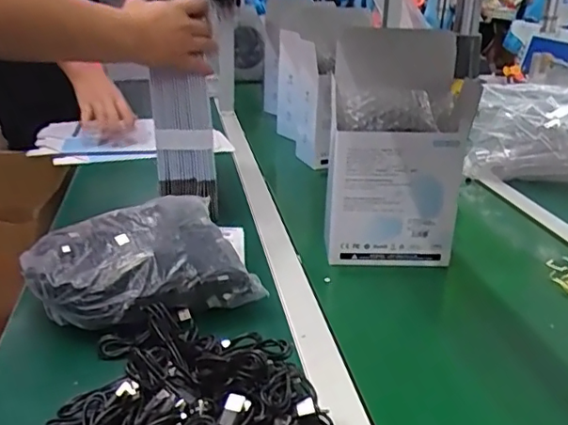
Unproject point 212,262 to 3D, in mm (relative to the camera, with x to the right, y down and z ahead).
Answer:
(-78, 55, 622)

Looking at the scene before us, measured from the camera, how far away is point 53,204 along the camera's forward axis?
116.5 centimetres

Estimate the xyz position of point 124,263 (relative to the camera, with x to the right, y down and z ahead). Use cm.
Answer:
(-16.3, 5.2, 58.3)

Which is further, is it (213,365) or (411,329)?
(411,329)

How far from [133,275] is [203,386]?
0.162 m

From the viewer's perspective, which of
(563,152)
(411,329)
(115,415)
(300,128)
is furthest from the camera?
(300,128)

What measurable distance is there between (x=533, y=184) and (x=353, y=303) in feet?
1.730

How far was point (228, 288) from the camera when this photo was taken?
62.6 centimetres

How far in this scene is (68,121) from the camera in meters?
1.371

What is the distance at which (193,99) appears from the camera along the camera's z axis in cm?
87.0

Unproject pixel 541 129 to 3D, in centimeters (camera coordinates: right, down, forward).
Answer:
(48.3, -15.6, 107.5)

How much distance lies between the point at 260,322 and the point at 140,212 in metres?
0.192

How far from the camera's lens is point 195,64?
803 mm

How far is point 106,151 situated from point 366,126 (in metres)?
0.646

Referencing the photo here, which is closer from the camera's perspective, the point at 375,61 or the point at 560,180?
the point at 375,61

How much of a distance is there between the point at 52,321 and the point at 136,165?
540mm

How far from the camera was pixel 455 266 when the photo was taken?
78.0 centimetres

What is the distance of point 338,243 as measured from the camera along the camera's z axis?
0.762m

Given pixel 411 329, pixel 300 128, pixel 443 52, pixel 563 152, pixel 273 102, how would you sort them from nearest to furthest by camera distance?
pixel 443 52 → pixel 411 329 → pixel 563 152 → pixel 300 128 → pixel 273 102

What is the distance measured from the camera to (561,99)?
113.7 centimetres

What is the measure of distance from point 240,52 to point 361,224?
1551 mm

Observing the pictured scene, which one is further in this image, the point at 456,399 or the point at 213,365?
the point at 456,399

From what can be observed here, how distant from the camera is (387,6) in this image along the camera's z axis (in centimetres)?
164.0
